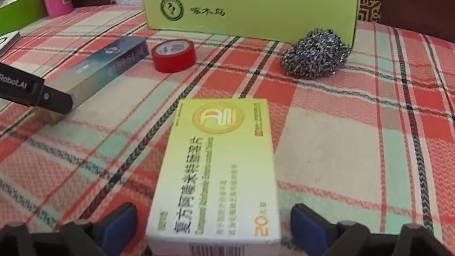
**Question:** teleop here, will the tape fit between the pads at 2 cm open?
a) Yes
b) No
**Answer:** b

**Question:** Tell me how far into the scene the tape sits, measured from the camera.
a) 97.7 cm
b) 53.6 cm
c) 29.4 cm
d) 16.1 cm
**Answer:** c

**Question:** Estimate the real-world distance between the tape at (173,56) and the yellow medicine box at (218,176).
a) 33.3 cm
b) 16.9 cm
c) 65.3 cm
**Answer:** b

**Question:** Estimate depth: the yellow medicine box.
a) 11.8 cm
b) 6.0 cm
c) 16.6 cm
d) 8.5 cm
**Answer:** c

